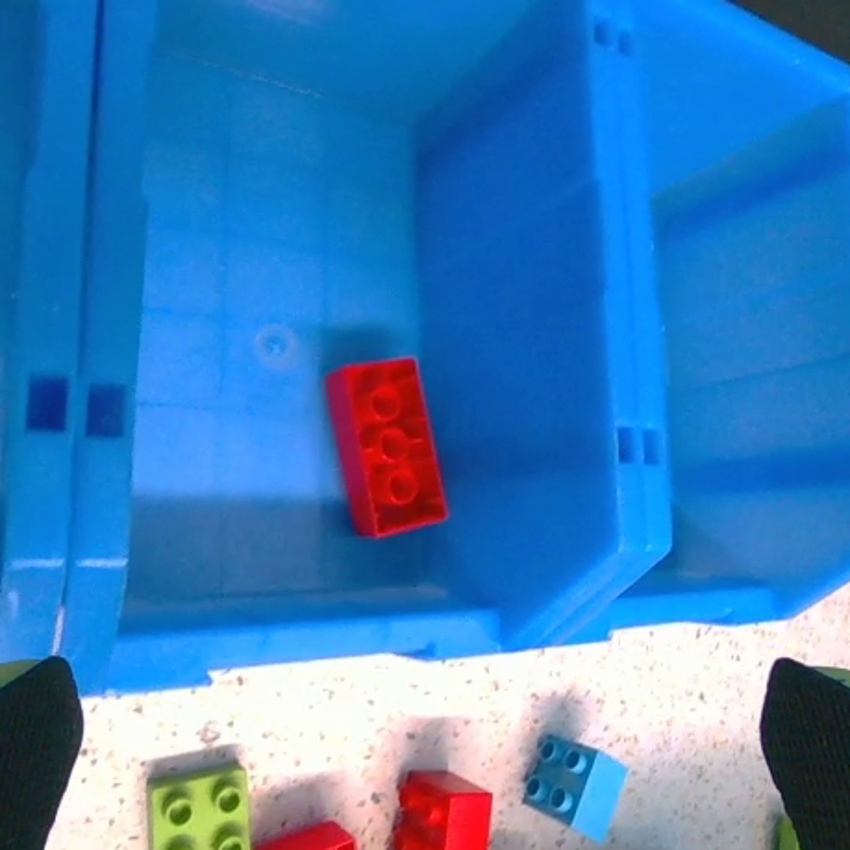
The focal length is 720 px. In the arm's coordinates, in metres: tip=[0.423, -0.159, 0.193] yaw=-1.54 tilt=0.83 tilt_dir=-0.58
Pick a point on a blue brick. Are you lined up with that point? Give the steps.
Blue brick: pixel (578, 780)
Going straight down, the gripper lands at: (185, 626)
Offset right in the image ~ 0.167 m
Offset up in the image ~ -0.070 m
Image right, in the arm's axes = (cos(yaw), sin(yaw)) = (cos(-1.54), sin(-1.54)) = (0.031, -1.000)
Image up, in the arm's axes = (-sin(yaw), cos(yaw)) = (1.000, 0.031)
Move = offset right * image right + offset up * image up = 0.167 * (0.031, -1.000) + (-0.070) * (1.000, 0.031) = (-0.065, -0.169) m
Goal = tip + move = (0.423, -0.159) + (-0.065, -0.169) = (0.358, -0.328) m
Distance to move = sqrt((-0.065)**2 + (-0.169)**2) = 0.181 m
Lined up (within 0.02 m)? 0.181 >= 0.02, so no
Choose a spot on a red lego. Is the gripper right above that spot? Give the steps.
Red lego: pixel (376, 399)
Going straight down, the gripper lands at: (185, 626)
Offset right in the image ~ 0.074 m
Offset up in the image ~ 0.080 m
Image right, in the arm's axes = (cos(yaw), sin(yaw)) = (cos(-1.54), sin(-1.54)) = (0.031, -1.000)
Image up, in the arm's axes = (-sin(yaw), cos(yaw)) = (1.000, 0.031)
Move = offset right * image right + offset up * image up = 0.074 * (0.031, -1.000) + 0.080 * (1.000, 0.031) = (0.082, -0.072) m
Goal = tip + move = (0.423, -0.159) + (0.082, -0.072) = (0.505, -0.231) m
Distance to move = sqrt(0.082**2 + (-0.072)**2) = 0.109 m
Lined up (within 0.02 m)? 0.109 >= 0.02, so no
